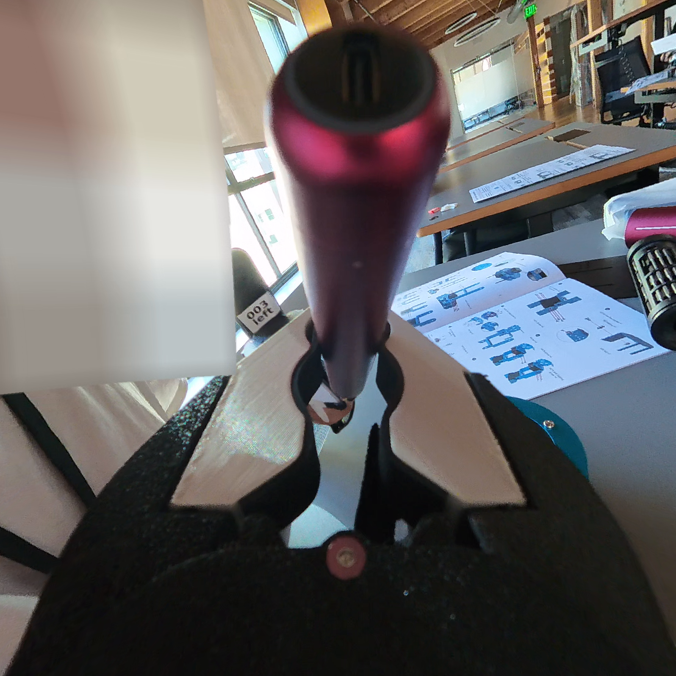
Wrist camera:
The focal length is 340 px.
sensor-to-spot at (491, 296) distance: 0.542m.
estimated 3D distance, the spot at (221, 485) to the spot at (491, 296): 0.556m.
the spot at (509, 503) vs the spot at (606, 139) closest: The spot at (509, 503).
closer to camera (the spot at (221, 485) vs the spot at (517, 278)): The spot at (221, 485).
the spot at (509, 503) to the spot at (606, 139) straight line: 1.609m.
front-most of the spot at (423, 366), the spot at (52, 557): The spot at (423, 366).
